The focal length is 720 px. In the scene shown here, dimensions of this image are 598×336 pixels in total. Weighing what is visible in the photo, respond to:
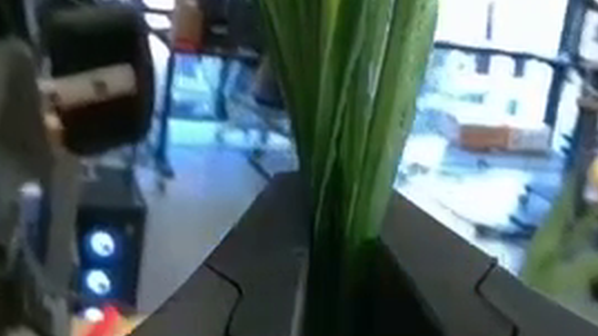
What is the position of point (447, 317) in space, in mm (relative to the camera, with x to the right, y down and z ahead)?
(13, 13, 67)

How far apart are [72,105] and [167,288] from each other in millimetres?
2547

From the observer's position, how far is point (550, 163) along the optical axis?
4.852 metres

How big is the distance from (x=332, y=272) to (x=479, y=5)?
4.992 m

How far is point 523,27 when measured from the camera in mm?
4791

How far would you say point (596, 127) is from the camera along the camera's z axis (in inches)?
149.40

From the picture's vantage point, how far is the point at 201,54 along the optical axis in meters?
4.193

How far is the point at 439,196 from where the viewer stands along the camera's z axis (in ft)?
14.403

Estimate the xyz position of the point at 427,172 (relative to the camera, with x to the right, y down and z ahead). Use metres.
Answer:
(0.838, 0.015, 4.816)

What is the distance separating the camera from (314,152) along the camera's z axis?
99 millimetres

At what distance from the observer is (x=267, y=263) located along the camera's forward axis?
0.249 ft

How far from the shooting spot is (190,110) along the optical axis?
15.579ft

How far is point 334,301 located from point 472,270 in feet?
0.077

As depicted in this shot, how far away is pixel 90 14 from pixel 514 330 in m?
0.253

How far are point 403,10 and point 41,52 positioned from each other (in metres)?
0.226

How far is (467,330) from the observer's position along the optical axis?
6.5 cm

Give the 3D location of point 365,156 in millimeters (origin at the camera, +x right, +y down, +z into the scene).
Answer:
(9, -2, 97)

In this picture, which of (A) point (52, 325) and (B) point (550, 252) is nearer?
(B) point (550, 252)

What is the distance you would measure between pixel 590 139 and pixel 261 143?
6.827 feet
